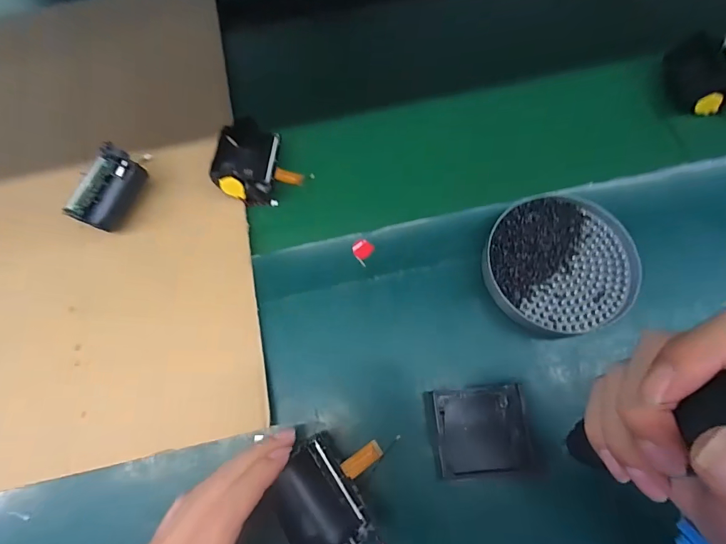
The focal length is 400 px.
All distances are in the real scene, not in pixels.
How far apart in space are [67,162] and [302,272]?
0.290 m

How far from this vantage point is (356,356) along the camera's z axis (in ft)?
1.069

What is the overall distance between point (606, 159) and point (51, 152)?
56.3cm

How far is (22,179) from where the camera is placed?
0.388 metres

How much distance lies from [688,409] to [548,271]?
0.579 ft

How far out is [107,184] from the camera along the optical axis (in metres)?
0.357

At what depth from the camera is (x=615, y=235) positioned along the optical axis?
333 mm

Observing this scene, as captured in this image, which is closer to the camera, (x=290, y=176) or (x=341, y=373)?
(x=341, y=373)

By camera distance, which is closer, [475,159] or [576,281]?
[576,281]

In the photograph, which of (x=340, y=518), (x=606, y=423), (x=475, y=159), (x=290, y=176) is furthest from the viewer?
(x=475, y=159)

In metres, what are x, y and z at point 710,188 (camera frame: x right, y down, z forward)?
(0.303, -0.073, 0.360)

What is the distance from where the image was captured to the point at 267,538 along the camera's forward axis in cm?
25.5

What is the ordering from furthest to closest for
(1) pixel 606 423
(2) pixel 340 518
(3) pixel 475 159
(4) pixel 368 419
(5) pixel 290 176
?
(3) pixel 475 159 > (5) pixel 290 176 > (4) pixel 368 419 > (2) pixel 340 518 > (1) pixel 606 423

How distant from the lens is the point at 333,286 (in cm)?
33.6

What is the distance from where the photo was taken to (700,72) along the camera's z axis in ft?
1.304

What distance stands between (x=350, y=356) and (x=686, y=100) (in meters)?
0.400

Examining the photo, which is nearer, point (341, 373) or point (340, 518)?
point (340, 518)

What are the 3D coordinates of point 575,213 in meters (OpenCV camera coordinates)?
(0.177, -0.049, 0.340)

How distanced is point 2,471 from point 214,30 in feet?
1.521

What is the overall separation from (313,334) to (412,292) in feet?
0.293

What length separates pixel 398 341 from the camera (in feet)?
1.082

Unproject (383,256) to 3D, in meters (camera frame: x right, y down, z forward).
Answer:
(0.017, -0.013, 0.343)

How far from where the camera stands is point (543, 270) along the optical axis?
324 millimetres
